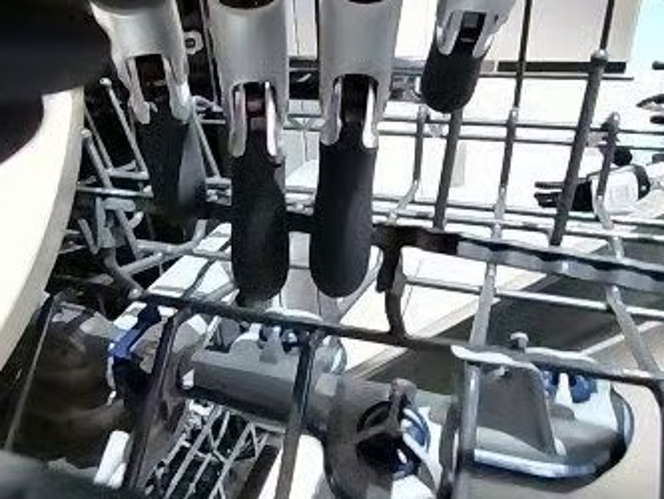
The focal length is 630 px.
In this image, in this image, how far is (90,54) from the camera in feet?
0.24

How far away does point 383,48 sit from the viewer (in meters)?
0.14

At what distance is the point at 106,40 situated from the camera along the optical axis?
7.5cm

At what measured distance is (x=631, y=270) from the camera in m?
0.20

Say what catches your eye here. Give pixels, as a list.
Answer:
- rack (591, 290)

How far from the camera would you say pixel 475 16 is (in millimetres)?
144

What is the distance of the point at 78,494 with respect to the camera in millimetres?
97

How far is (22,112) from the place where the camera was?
7.4cm
